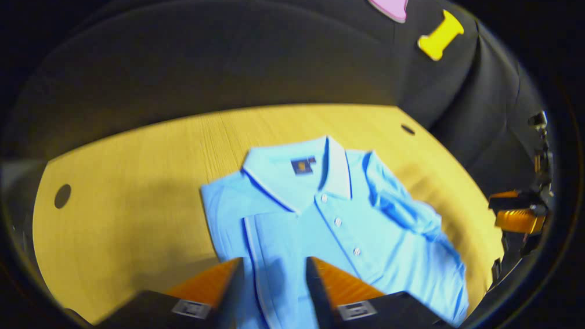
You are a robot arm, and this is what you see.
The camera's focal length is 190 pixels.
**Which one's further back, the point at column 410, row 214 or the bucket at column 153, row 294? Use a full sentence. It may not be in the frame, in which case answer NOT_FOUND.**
NOT_FOUND

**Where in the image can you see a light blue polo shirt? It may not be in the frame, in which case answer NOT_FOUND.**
column 336, row 237

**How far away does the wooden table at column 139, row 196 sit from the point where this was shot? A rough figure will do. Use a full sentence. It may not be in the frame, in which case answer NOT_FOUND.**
Along the camera's viewing axis, the wooden table at column 139, row 196 is 19 cm out.

